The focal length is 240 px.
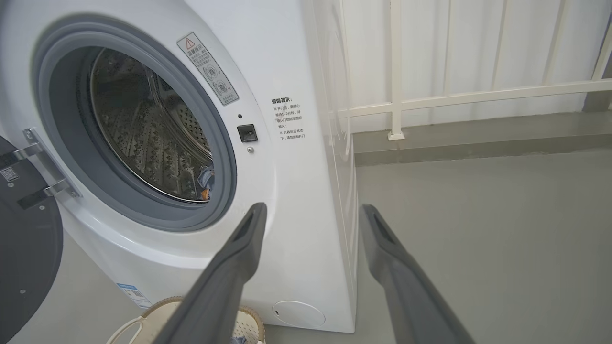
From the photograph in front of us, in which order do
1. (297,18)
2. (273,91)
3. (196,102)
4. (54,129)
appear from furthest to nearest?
1. (54,129)
2. (196,102)
3. (273,91)
4. (297,18)

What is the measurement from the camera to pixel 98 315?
0.600 m

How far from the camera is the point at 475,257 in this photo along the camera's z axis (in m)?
0.544

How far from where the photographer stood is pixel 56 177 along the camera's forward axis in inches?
14.96

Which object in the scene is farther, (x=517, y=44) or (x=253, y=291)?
(x=517, y=44)

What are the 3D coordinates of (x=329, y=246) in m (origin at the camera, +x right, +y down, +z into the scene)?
(0.030, 0.106, 0.322)

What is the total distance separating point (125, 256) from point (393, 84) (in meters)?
0.966

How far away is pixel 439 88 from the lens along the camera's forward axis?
913 millimetres

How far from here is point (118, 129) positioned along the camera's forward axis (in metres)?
0.469

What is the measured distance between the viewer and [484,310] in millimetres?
437

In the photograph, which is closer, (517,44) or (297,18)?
(297,18)

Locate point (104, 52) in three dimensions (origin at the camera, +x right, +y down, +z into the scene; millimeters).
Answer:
(-311, -180, 339)

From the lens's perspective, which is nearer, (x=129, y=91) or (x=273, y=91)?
(x=273, y=91)

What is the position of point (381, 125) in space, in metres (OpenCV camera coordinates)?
(0.321, -0.195, 1.020)

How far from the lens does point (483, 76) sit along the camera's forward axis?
864 millimetres

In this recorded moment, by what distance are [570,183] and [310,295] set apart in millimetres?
893

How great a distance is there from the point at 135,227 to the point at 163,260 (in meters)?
0.082

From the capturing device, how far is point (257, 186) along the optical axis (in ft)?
1.039

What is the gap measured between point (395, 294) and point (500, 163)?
1.063m

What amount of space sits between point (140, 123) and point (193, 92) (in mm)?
410

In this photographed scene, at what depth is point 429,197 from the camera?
77.3 centimetres

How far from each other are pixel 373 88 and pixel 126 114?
0.830m

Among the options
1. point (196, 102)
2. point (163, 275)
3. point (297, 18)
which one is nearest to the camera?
point (297, 18)
